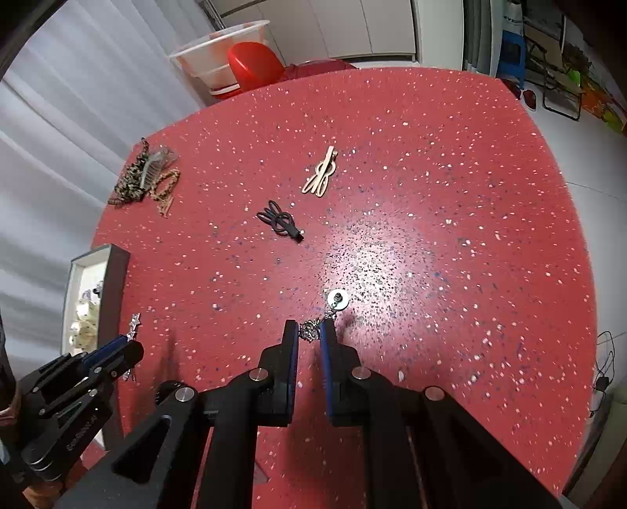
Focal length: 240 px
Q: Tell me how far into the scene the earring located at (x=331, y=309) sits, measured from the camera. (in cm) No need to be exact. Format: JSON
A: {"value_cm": 15}
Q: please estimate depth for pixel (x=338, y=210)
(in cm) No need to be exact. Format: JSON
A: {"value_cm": 22}
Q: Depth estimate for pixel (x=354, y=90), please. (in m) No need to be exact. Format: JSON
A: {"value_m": 0.28}
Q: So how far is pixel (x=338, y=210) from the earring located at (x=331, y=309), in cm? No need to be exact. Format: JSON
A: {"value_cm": 10}
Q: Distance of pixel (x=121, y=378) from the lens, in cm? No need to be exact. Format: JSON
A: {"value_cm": 22}
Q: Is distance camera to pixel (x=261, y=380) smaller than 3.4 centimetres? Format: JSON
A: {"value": false}
